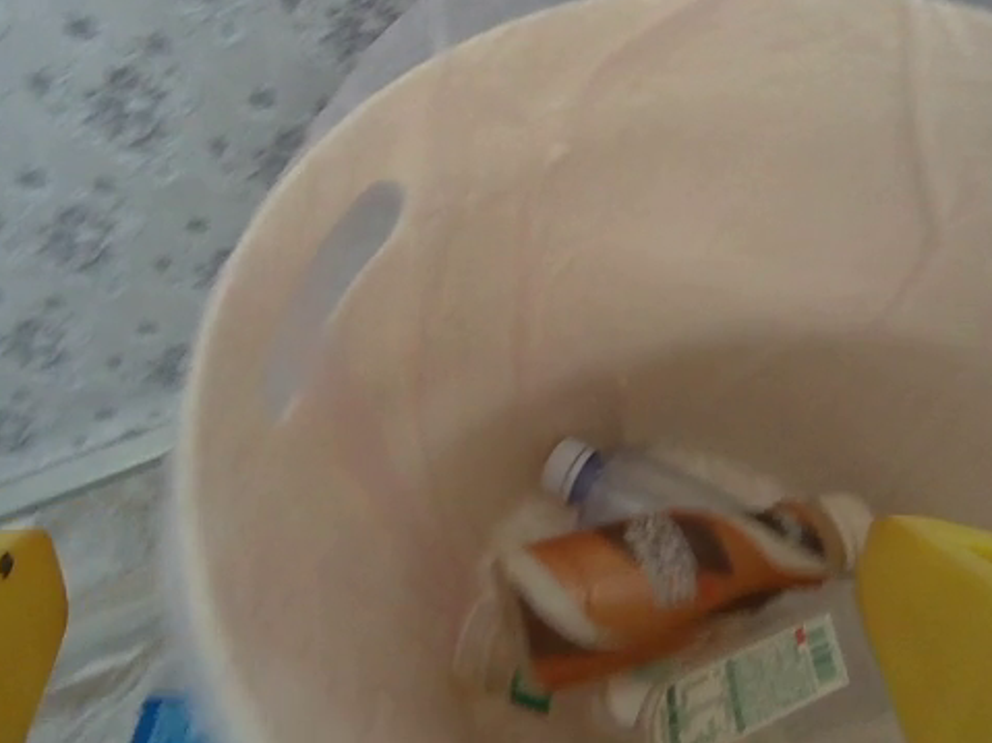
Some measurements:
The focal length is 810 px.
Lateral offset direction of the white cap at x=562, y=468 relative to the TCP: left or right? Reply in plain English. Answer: Horizontally, the white cap at x=562, y=468 is offset from the gripper to the right.
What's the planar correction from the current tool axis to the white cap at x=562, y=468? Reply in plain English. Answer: The alignment correction needed for the white cap at x=562, y=468 in the gripper's frame is 0.060 metres right and 0.219 metres down.
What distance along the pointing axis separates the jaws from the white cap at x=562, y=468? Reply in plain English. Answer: Counting only the direction the gripper points, the white cap at x=562, y=468 is ahead of the jaw tips by 0.278 metres.
